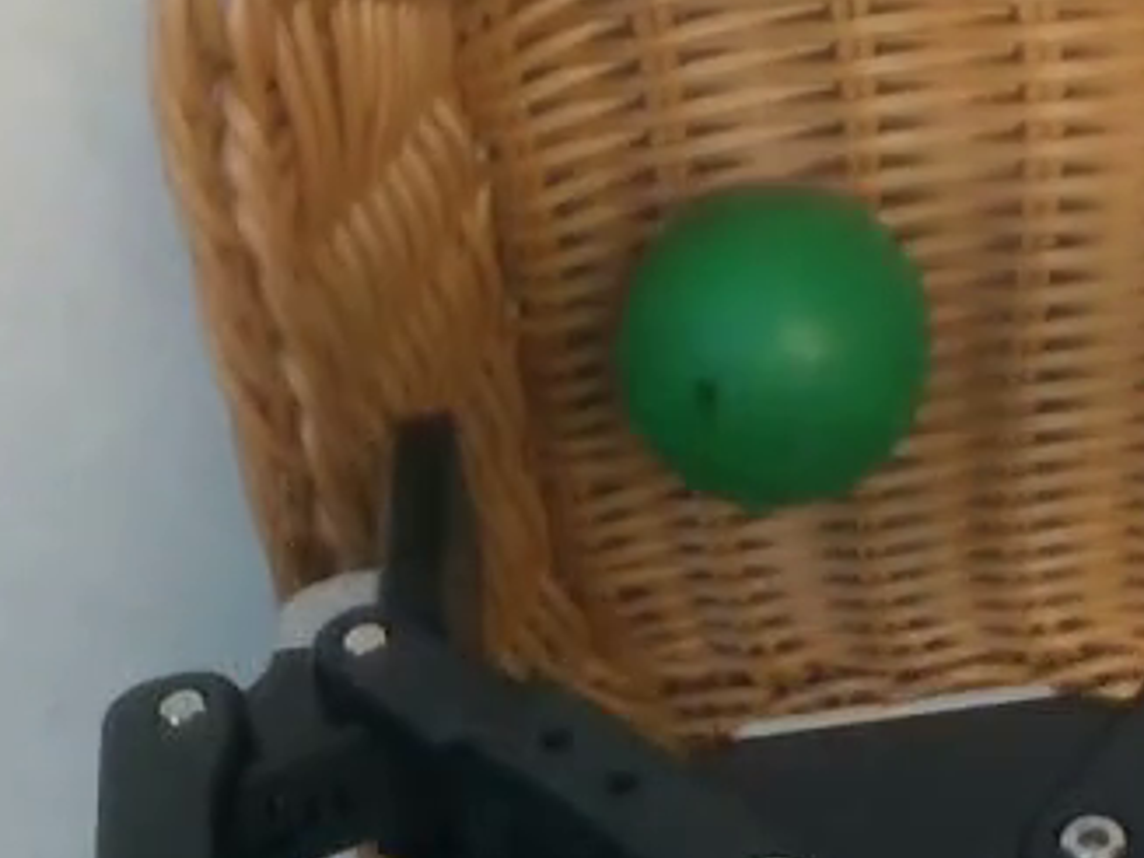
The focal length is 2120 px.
What's the green ball at pixel (771, 351)'s width?
=> About 4.2 cm across.
Give me the depth of the green ball at pixel (771, 351).
=> Somewhere near 28.2 cm.
Distance between the woven basket at pixel (1128, 64) and the green ball at pixel (771, 351) please
=> Estimated: 6.3 cm.
